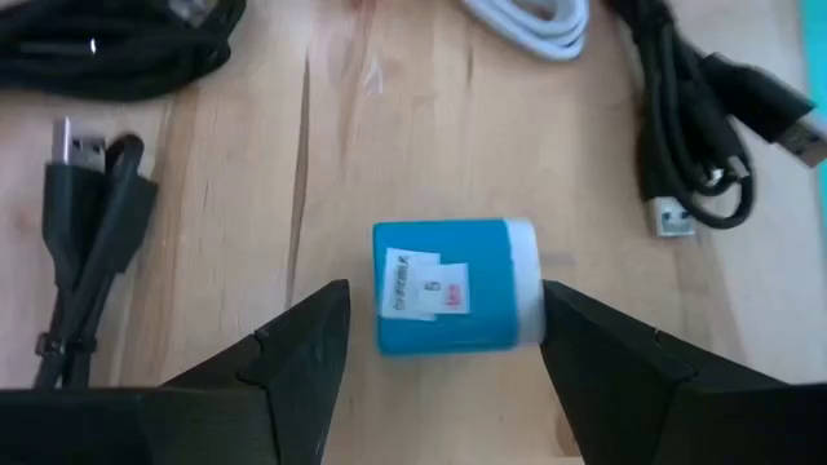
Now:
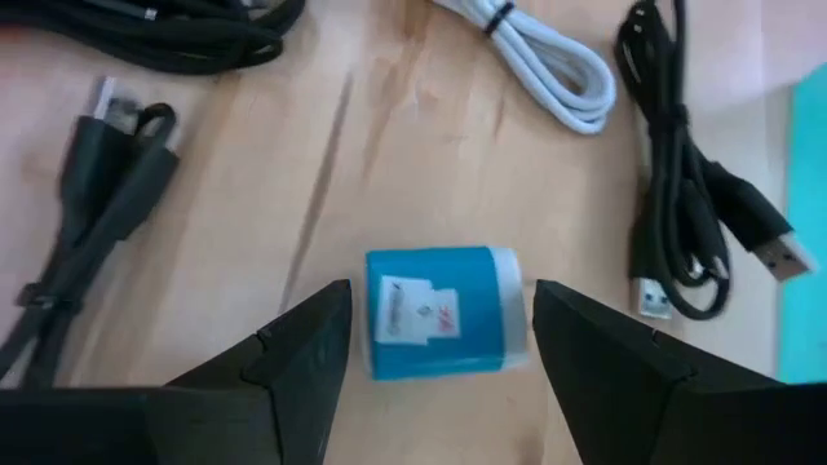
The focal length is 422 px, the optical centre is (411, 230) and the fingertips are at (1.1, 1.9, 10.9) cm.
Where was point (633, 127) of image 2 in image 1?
[617, 38]
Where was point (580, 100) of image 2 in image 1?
[552, 24]
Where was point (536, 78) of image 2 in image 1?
[500, 13]
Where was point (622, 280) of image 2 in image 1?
[635, 205]
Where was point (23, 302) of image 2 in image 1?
[40, 351]
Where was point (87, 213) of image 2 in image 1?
[77, 256]
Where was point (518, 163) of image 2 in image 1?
[499, 108]
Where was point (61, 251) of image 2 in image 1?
[62, 297]
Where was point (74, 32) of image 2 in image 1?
[34, 85]
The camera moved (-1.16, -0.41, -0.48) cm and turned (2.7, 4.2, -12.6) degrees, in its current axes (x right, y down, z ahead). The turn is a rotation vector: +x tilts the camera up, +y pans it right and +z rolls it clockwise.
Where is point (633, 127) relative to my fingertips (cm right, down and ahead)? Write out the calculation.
In image 1: (617, 38)
Lens distortion: small
With the camera's turn undone = (617, 38) rotated by (-2.7, -4.2, 12.6) degrees = (609, 111)
Shift in x = 609 - 633 = -24 px
Pixels from centre = 609 - 411 = 198 px
Depth = (focal length × move right - pixels from centre × move ahead) / shift = (422 × (-1.16) - 198 × (-0.48)) / (-24) = (-489.52 - (-95.04)) / (-24) = -394.48 / (-24) = 16.4 cm
Right of the camera = (x - centre x) × depth / focal length = (633 - 411) × 16.4 / 422 = 8.6 cm
Down from the camera = (y - centre y) × depth / focal length = (127 - 230) × 16.4 / 422 = -4.0 cm
From the fingertips = (right, down, depth) - fingertips = (8.6, -4.0, 16.4) - (1.1, 1.9, 10.9) = (7.5, -5.9, 5.5) cm
Between the fingers? no
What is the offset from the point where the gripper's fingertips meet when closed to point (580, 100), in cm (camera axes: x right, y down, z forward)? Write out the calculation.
In image 1: (552, 24)
Lens distortion: small
With the camera's turn undone = (552, 24) rotated by (-2.7, -4.2, 12.6) degrees = (553, 83)
Shift in x = 553 - 580 = -27 px
Pixels from centre = 553 - 411 = 142 px
Depth = (focal length × move right - pixels from centre × move ahead) / shift = (422 × (-1.16) - 142 × (-0.48)) / (-27) = (-489.52 - (-68.16)) / (-27) = -421.36 / (-27) = 15.6 cm
Right of the camera = (x - centre x) × depth / focal length = (580 - 411) × 15.6 / 422 = 6.2 cm
Down from the camera = (y - centre y) × depth / focal length = (100 - 230) × 15.6 / 422 = -4.8 cm
From the fingertips = (right, down, depth) - fingertips = (6.2, -4.8, 15.6) - (1.1, 1.9, 10.9) = (5.1, -6.7, 4.7) cm
Between the fingers? no
